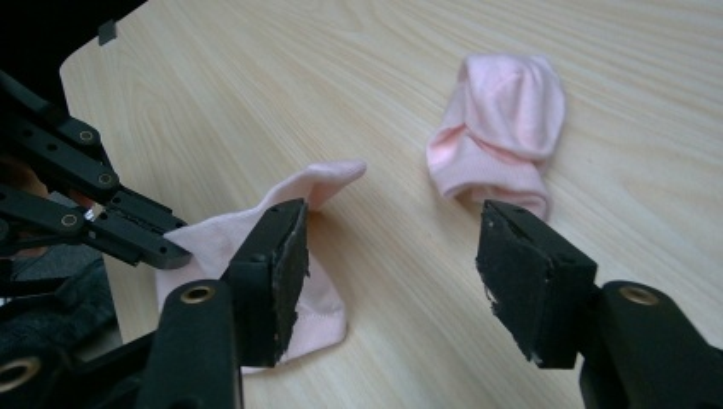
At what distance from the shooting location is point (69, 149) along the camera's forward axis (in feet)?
0.517

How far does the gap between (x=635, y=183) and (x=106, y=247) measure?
0.229 meters

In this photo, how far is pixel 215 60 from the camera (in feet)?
1.043

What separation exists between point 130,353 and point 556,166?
0.590 feet

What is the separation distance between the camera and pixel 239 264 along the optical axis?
6.9cm

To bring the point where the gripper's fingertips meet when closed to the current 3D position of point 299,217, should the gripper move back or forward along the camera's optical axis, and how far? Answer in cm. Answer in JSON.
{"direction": "back", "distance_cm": 2.0}

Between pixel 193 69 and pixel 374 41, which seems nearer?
pixel 374 41

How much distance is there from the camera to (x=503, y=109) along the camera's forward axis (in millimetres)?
163

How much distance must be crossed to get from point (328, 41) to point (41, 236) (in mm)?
217

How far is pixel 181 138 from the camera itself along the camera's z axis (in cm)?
27.7

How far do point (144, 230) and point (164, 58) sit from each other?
0.841 ft

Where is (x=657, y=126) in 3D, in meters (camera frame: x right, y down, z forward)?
(0.137, -0.036, 0.170)

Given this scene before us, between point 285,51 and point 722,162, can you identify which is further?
point 285,51

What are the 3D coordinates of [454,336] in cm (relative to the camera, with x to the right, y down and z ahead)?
(3.8, 5.5, 15.2)

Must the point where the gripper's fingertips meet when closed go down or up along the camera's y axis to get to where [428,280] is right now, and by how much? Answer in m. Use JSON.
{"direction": "down", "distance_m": 0.028}

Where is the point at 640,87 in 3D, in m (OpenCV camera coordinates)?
(0.139, -0.058, 0.183)

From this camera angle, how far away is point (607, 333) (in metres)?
0.061

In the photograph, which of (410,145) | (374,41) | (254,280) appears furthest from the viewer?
(374,41)

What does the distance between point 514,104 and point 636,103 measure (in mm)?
68

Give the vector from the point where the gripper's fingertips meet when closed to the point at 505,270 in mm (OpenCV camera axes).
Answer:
(24, 9, -28)

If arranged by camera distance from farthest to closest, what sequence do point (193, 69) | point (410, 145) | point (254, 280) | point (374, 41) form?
point (193, 69), point (374, 41), point (410, 145), point (254, 280)

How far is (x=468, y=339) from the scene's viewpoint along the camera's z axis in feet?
0.492

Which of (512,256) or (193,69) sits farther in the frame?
(193,69)

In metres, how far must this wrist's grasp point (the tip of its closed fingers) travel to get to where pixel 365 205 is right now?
0.086

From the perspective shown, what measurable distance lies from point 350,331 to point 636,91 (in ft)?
0.597

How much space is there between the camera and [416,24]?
259 millimetres

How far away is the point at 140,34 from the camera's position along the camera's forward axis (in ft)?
1.282
